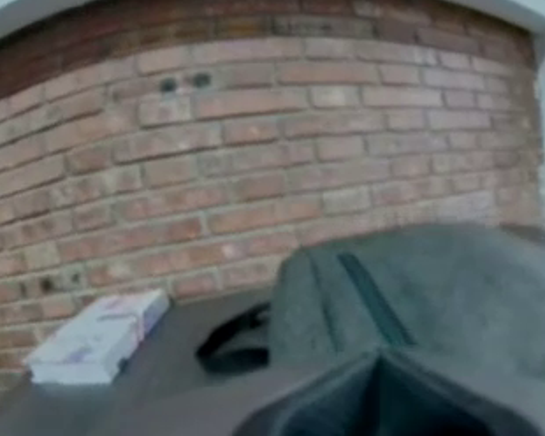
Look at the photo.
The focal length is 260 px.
Hey, which is nearer the camera, pixel (540, 185) or pixel (138, 315)? Answer in JSON.
Answer: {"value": "pixel (138, 315)"}
Find the real distance, not the image one, between pixel (174, 370) and pixel (540, 71). In centimetres, please. A rough figure will do. Answer in JSON.
Answer: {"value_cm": 125}
Quick one: depth of pixel (392, 41)? In centimetres, please. A rough figure will do. Answer in JSON.
Answer: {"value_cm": 53}
How far apart, point to point, are pixel (384, 106) and pixel (392, 41)? In centimetres, please. A rough figure will do. Answer in JSON.
Answer: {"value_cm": 18}
Is the separation between pixel (384, 106) and the camera under 100 centimetres? Answer in JSON.
Answer: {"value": true}
Camera-to-pixel (138, 232) range? In centimetres, please. A rough figure will do. Answer in JSON.
Answer: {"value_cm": 58}
